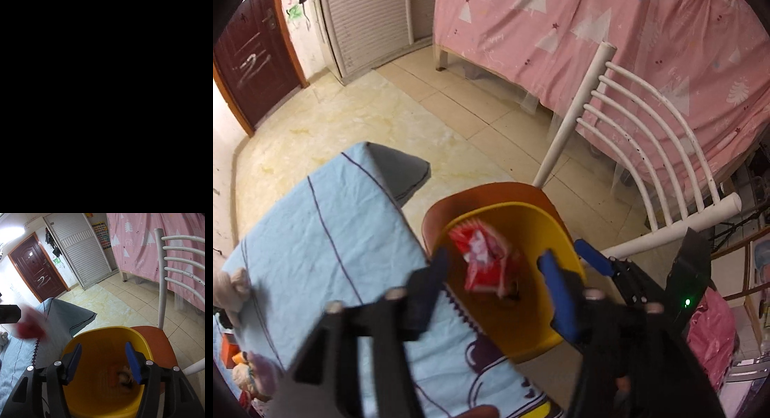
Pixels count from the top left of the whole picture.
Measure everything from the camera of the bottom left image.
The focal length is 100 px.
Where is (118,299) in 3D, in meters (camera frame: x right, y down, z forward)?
(0.240, -0.232, 1.404)

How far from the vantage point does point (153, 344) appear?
37.3 cm

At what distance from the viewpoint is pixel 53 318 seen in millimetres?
247

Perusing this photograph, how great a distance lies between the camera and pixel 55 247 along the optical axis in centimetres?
138.6

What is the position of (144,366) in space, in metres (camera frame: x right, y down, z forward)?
(0.036, 0.043, 0.068)

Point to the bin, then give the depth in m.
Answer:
[102,337], 0.271 m

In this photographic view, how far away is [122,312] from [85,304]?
28.65 inches

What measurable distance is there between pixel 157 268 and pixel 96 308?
100.8 cm

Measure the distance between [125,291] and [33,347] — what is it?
4.917 ft

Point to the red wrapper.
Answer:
(30,326)

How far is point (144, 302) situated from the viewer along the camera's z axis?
1.18 metres

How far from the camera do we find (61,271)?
2.18 m

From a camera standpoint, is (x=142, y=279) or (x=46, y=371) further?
(x=142, y=279)

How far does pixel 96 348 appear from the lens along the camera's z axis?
0.29 m

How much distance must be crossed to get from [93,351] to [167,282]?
35.2 centimetres

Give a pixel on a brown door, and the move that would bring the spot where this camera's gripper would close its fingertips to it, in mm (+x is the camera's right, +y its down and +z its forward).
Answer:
(37, 270), offset (-1652, -1237, 1750)

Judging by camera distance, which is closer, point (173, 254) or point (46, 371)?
point (46, 371)

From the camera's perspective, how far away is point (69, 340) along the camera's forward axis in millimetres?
317

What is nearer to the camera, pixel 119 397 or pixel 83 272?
pixel 119 397

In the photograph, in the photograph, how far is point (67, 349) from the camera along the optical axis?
0.773 feet
